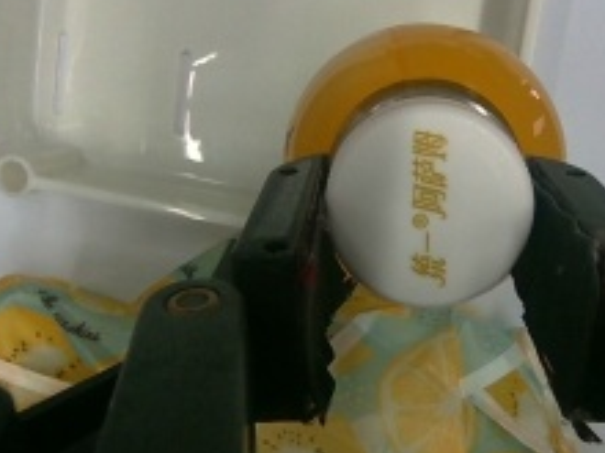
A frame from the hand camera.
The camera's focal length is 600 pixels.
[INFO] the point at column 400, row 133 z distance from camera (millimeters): 88
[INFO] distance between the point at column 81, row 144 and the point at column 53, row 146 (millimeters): 11
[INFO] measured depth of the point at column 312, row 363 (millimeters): 80
